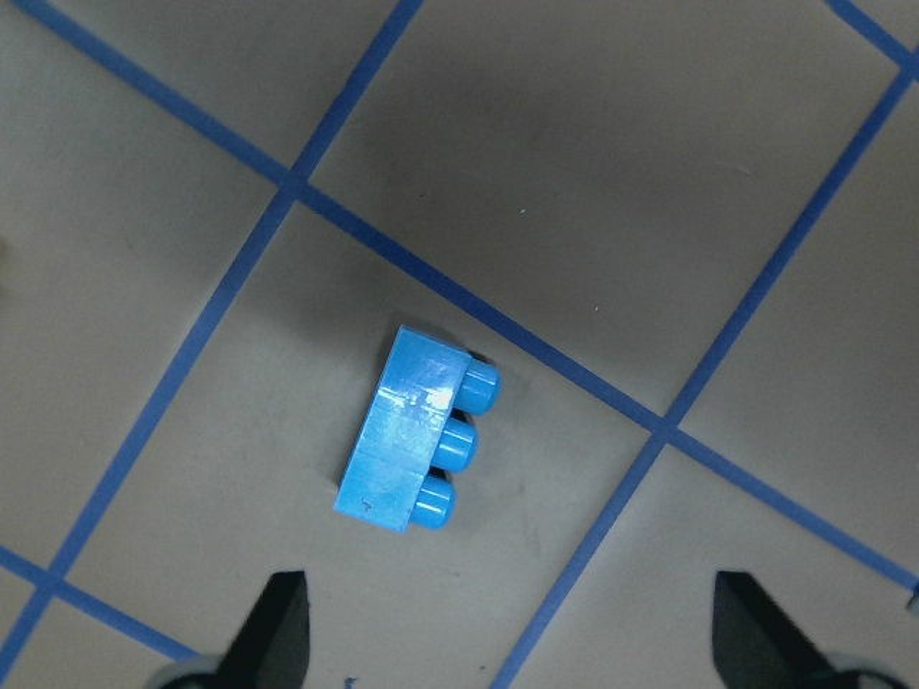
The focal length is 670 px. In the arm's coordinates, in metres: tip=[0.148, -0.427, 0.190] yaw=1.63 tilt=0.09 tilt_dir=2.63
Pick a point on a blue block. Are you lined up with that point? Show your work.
Blue block: pixel (412, 434)
Where the gripper would land: (475, 451)
Gap right in the picture ≈ -0.030 m
Gap up in the picture ≈ 0.010 m
Picture right, in the arm's axes = (cos(yaw), sin(yaw)) = (cos(1.63), sin(1.63)) = (-0.059, 0.998)
Picture up, in the arm's axes = (-sin(yaw), cos(yaw)) = (-0.998, -0.059)
Move = gap right × picture right + gap up × picture up = -0.030 × (-0.059, 0.998) + 0.010 × (-0.998, -0.059) = (-0.008, -0.031) m
Goal = tip + move = (0.148, -0.427) + (-0.008, -0.031) = (0.140, -0.458) m
Distance to move = √((-0.008)² + (-0.031)²) = 0.032 m
Lined up (within 0.02 m)? 0.032 ≥ 0.02, so no
